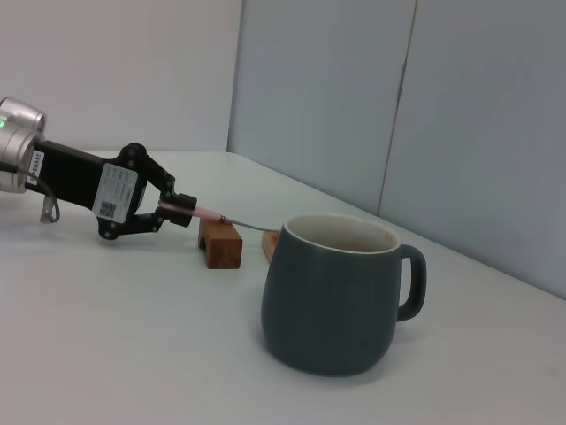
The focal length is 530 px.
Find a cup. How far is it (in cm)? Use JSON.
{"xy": [331, 310], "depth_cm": 32.9}
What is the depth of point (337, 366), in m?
0.341
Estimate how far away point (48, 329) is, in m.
0.355
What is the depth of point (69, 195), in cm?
48.0
